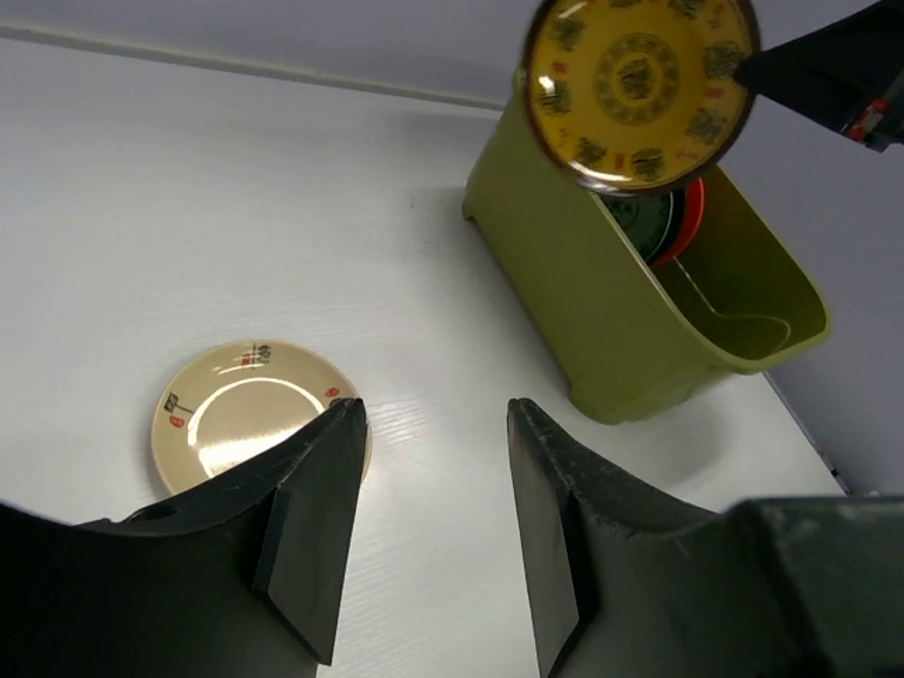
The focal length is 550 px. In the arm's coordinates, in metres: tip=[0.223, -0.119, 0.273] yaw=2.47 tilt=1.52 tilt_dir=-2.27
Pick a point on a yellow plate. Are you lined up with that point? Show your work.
Yellow plate: at (639, 105)
Where the gripper would land, going straight down: (258, 597)
Gap right in the image ≈ 0.138 m
Gap up in the image ≈ 0.251 m
Image right, in the arm's axes = (cos(yaw), sin(yaw)) = (cos(2.47), sin(2.47)) = (-0.783, 0.622)
Image up, in the arm's axes = (-sin(yaw), cos(yaw)) = (-0.622, -0.783)
Move = gap right * image right + gap up * image up = 0.138 * (-0.783, 0.622) + 0.251 * (-0.622, -0.783) = (-0.264, -0.111) m
New position = tip + move = (0.223, -0.119) + (-0.264, -0.111) = (-0.041, -0.230) m
Length of the move = sqrt((-0.264)^2 + (-0.111)^2) = 0.286 m
Lined up (within 0.02 m)? 0.286 >= 0.02, so no
